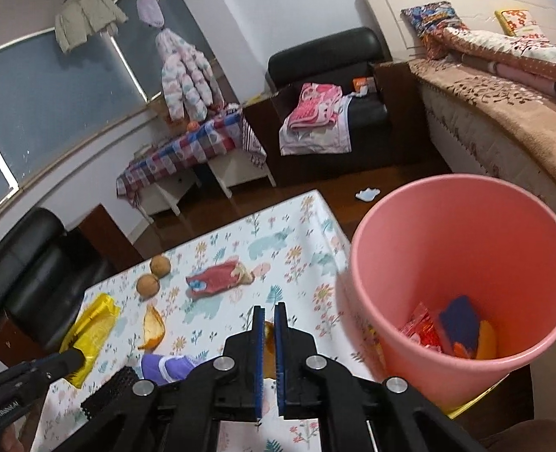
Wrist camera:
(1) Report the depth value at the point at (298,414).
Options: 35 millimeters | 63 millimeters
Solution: 63 millimeters
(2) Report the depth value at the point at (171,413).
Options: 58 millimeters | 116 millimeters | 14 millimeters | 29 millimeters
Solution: 58 millimeters
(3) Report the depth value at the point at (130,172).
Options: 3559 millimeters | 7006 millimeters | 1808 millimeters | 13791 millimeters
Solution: 1808 millimeters
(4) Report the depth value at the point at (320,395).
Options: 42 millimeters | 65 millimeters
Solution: 65 millimeters
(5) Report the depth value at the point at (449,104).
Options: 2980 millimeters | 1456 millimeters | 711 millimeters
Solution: 711 millimeters
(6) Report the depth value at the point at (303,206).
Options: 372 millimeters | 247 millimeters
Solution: 372 millimeters
